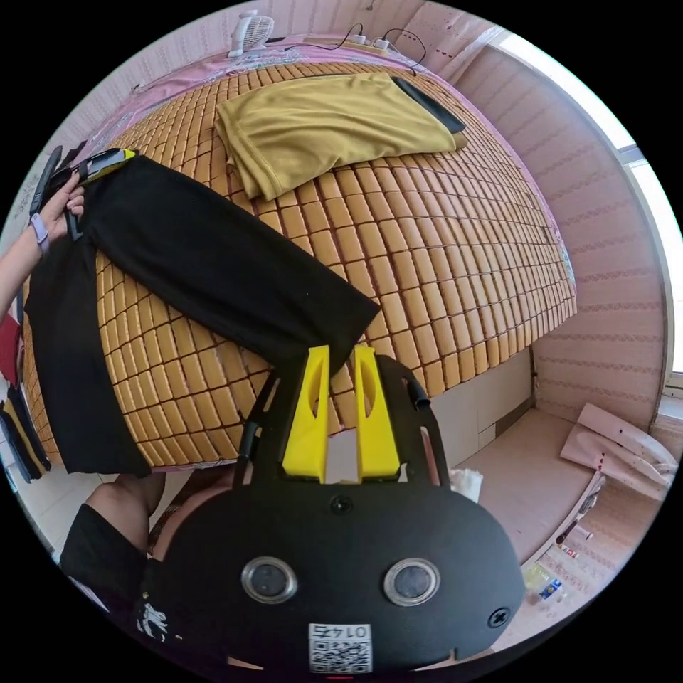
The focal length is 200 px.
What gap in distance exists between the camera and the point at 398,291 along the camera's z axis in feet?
0.81

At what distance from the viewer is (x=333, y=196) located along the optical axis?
0.750ft

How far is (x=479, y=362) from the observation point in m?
0.27

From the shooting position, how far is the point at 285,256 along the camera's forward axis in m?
0.21

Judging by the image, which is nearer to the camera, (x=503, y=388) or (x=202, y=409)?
(x=202, y=409)

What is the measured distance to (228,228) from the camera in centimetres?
19.7

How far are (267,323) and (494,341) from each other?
0.34 metres

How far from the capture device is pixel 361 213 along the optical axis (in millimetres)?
233

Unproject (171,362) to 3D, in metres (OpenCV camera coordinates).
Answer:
(-0.230, 0.019, 0.210)

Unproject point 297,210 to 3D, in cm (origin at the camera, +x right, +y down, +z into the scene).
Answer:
(-5.9, -18.2, 22.5)

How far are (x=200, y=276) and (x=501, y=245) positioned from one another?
489mm

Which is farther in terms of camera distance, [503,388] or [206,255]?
[503,388]

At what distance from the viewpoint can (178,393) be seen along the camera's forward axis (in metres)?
0.21

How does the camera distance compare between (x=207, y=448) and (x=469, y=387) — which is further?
(x=469, y=387)

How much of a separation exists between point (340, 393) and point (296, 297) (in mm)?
126

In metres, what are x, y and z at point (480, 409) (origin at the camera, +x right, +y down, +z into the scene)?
(0.931, 0.410, 1.114)

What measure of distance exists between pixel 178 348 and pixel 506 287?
526mm

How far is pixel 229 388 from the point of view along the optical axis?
0.22 metres

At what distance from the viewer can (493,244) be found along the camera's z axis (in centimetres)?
26.9

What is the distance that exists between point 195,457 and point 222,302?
22.7 cm

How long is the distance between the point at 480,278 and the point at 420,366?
0.600 ft
